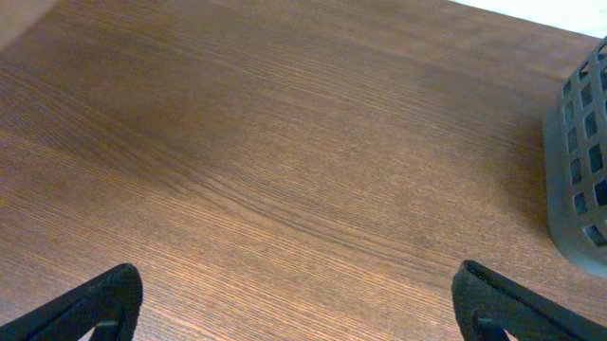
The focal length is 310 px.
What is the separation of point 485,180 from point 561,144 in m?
0.084

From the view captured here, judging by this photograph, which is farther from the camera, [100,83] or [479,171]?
[100,83]

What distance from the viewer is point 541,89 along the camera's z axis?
0.388 meters

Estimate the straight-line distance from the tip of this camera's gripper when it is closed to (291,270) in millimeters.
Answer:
187

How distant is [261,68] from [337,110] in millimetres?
111

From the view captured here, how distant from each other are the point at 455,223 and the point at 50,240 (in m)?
0.380

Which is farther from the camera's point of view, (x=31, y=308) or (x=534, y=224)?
(x=534, y=224)

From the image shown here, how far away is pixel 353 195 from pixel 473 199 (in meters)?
0.125

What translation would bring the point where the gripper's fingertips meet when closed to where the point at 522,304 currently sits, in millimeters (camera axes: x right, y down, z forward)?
(51, -3, -25)

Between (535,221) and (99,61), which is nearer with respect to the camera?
(535,221)

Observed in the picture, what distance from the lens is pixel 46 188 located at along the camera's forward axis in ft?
0.982

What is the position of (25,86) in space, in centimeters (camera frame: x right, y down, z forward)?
(-32.6, -9.9, 35.6)

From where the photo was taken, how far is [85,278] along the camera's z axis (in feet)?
0.864

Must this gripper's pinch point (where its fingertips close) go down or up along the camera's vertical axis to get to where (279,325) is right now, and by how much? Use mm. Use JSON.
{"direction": "down", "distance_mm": 94}

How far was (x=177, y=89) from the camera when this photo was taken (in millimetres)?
364

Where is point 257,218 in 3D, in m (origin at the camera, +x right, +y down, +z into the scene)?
(-0.045, 0.045, 0.295)

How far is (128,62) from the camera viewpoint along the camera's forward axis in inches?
14.97

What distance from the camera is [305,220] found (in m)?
0.296

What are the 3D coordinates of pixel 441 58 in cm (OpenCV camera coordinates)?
(18.2, -15.0, 40.6)

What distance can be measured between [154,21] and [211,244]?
1.075ft

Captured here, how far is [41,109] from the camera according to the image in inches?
13.48

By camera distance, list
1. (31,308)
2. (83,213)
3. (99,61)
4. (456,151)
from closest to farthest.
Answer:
(31,308)
(83,213)
(456,151)
(99,61)

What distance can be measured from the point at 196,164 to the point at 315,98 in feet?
0.509

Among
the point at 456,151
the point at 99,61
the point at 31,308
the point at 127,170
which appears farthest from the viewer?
the point at 99,61

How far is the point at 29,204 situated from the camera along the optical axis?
0.955ft

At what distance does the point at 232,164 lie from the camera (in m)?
0.320

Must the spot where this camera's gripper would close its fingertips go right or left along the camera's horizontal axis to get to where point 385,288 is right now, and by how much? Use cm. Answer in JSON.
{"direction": "right", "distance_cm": 7.2}
